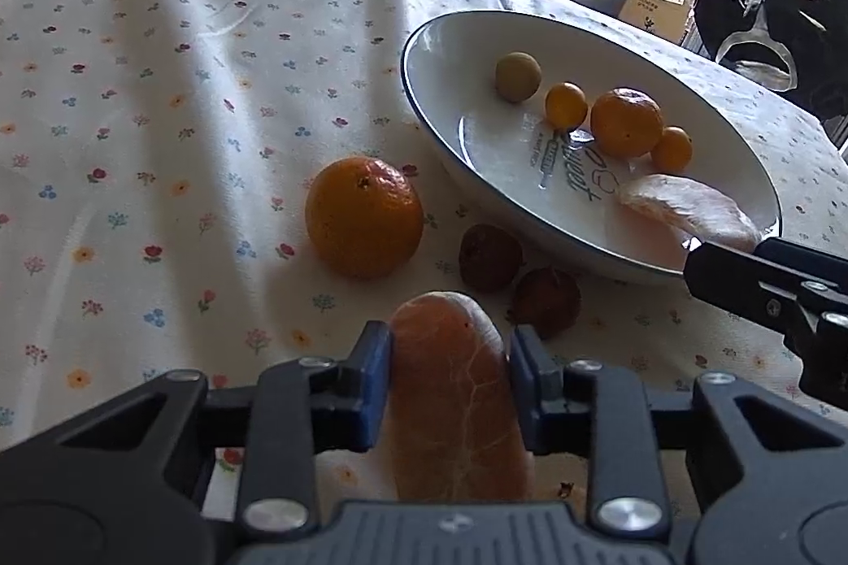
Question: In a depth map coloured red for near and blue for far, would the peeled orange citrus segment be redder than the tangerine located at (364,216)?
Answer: Yes

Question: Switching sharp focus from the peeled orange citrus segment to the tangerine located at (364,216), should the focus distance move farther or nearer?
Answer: Farther

